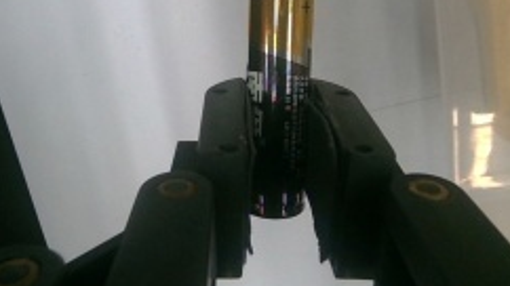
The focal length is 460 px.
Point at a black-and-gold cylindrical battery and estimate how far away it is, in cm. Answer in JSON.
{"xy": [281, 5], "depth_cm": 9.7}
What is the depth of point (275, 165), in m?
0.104
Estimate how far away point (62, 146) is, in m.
0.275
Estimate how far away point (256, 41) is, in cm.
10.1
